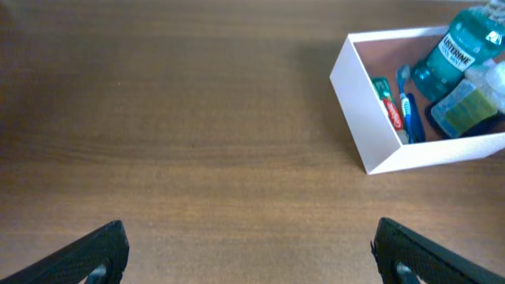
planar TCP move to the mouthwash bottle at x=472, y=43 = Right: 0.302 metres, then up: 0.041 metres
remaining end effector advance to the mouthwash bottle at x=472, y=43 = 0.304 metres
